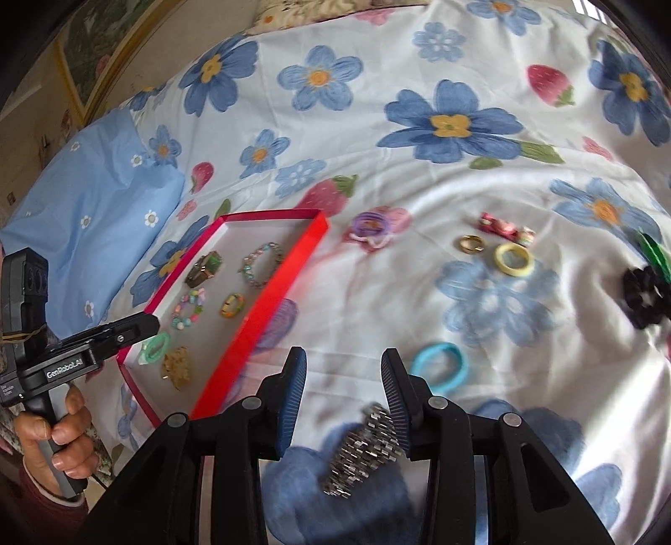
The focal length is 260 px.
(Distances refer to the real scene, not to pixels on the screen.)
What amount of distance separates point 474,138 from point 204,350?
0.518 m

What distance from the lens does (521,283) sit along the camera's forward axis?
17.9cm

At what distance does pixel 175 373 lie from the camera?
8.23 inches

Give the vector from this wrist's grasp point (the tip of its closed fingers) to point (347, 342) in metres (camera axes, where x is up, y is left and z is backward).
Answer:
(-0.007, -0.005, -0.071)

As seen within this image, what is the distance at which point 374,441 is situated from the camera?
0.141 meters

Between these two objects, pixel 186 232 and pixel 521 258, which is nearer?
pixel 521 258

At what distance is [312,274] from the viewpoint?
0.883 ft

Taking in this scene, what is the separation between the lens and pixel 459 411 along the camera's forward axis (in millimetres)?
74

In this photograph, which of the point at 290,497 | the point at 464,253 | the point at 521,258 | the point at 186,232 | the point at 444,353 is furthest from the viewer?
the point at 186,232

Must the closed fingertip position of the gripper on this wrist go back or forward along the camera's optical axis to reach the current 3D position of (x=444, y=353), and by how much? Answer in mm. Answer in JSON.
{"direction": "forward", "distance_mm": 37}

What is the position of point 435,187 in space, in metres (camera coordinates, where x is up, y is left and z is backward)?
(0.126, -0.119, -0.292)

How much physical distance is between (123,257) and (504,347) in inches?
31.89

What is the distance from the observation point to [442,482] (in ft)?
0.153

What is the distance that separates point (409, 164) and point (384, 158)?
57 mm

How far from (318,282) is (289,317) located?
48 mm

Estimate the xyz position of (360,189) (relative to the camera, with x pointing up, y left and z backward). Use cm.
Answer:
(14.3, -2.9, -35.9)

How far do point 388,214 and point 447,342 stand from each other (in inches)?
7.07

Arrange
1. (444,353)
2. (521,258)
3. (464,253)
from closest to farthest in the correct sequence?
(444,353) < (521,258) < (464,253)

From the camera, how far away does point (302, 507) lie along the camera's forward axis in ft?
0.380

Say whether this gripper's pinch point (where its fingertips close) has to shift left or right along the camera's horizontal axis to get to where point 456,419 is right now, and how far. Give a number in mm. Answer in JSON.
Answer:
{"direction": "right", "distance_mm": 36}

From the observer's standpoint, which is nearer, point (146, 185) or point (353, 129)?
point (353, 129)

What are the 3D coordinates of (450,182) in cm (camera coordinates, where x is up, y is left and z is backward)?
(13.4, -14.0, -28.8)

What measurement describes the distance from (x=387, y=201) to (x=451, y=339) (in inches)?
8.11

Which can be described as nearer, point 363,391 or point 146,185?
point 363,391

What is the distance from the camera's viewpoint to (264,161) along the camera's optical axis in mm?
535

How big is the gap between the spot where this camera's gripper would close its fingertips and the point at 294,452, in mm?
85

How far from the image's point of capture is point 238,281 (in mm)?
298
